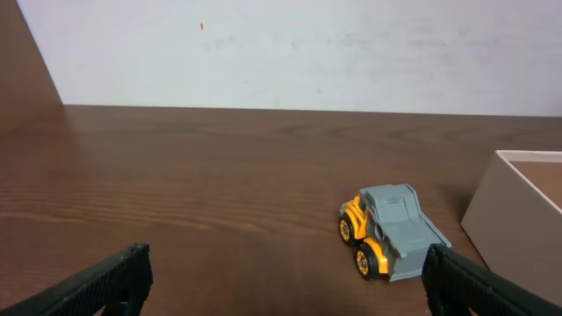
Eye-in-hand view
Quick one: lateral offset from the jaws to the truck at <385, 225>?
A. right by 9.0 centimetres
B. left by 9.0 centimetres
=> A. right by 9.0 centimetres
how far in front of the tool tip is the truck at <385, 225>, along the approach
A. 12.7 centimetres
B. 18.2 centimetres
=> A. 12.7 centimetres
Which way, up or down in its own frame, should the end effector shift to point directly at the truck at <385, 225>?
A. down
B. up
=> A. down
